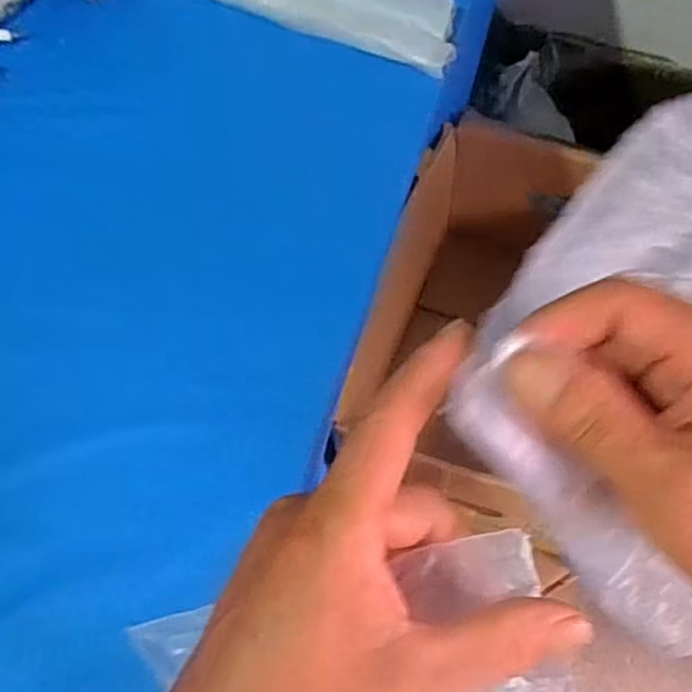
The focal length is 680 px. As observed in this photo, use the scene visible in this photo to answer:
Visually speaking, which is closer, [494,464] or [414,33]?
[494,464]

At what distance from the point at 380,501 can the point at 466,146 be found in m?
0.737

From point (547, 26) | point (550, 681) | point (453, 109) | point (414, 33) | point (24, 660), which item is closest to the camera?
point (550, 681)

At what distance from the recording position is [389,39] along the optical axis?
0.562 m

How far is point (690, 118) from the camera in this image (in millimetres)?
322

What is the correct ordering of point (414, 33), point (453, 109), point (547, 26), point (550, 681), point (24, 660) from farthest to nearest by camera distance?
point (547, 26) > point (453, 109) > point (414, 33) > point (24, 660) > point (550, 681)

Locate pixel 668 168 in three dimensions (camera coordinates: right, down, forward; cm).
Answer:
(15.6, -8.5, 32.4)

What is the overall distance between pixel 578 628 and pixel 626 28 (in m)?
1.059

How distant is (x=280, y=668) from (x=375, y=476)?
0.060 metres

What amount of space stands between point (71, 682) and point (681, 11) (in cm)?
112.3

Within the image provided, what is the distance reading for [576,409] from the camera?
0.676 ft

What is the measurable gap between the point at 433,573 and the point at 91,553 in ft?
0.866

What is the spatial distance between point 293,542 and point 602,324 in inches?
4.57

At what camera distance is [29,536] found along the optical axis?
0.416m

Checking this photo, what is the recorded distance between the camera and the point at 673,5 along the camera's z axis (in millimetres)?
999

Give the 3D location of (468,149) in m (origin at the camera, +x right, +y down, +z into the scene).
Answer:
(0.156, -0.242, 0.870)

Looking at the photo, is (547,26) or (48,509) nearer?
(48,509)

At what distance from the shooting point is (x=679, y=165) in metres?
0.326

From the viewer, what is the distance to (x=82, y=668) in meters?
0.391

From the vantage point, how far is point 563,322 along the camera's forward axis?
0.210 meters

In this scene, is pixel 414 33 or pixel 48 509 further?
pixel 414 33

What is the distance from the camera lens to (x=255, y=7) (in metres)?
0.596

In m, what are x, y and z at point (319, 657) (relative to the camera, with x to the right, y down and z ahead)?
(-0.007, 0.089, 0.189)
